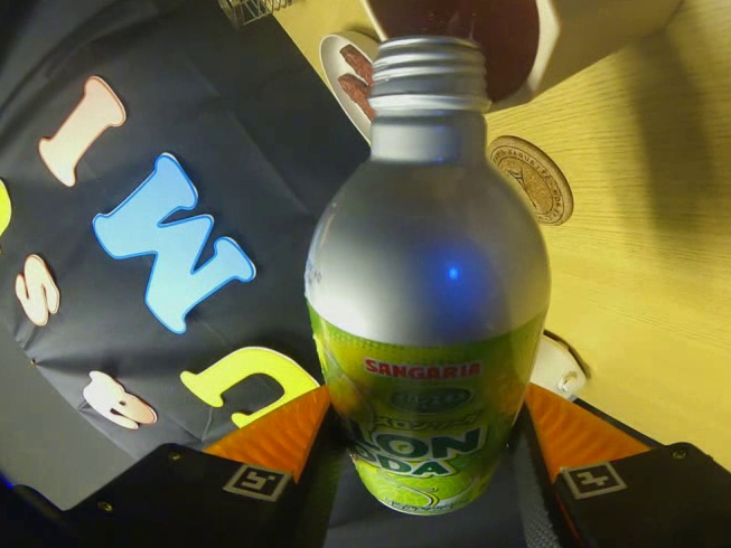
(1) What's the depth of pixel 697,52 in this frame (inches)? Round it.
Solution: 3 inches.
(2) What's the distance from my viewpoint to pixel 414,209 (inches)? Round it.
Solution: 3 inches.
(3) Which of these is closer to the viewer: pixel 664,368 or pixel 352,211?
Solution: Pixel 352,211.
